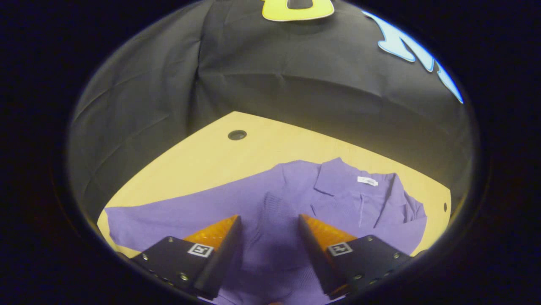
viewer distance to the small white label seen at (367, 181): 23 centimetres.
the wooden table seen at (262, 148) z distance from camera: 33 centimetres.
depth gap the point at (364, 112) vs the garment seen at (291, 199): 9 centimetres.
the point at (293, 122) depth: 44 centimetres.
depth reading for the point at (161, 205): 16 centimetres.
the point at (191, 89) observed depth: 59 centimetres.
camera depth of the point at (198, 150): 31 centimetres.
